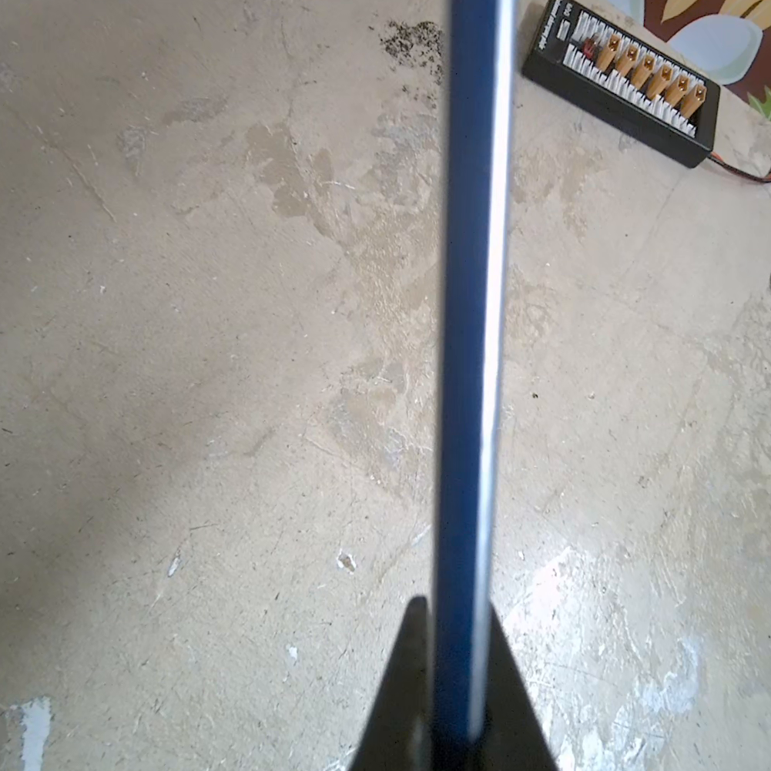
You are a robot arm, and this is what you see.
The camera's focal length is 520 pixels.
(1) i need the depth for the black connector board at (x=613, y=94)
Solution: Approx. 35.4 centimetres.
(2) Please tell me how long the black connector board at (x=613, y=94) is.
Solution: Approx. 14.1 centimetres.
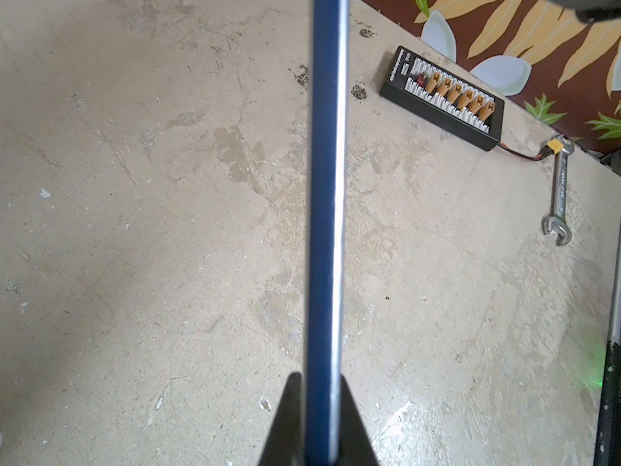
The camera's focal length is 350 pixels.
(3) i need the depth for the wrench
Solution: Approx. 37.9 centimetres.
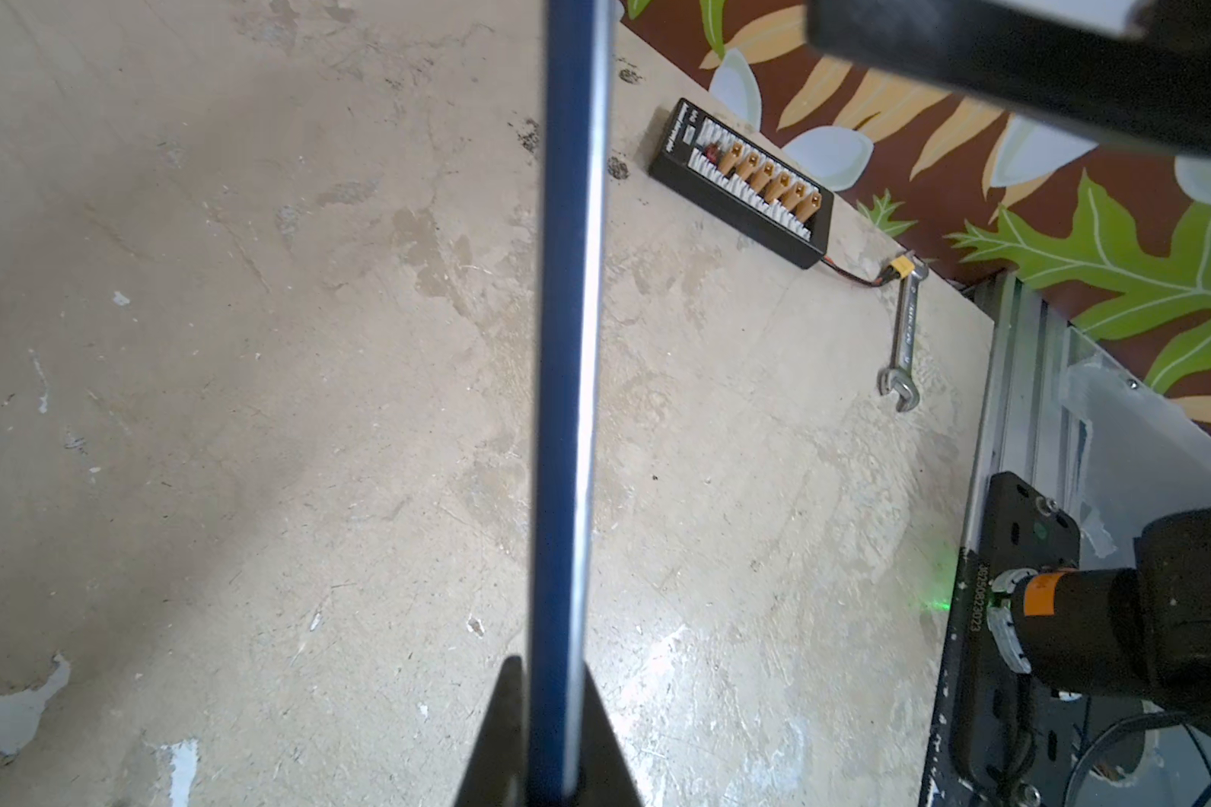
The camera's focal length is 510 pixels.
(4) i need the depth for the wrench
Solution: Approx. 37.5 centimetres.
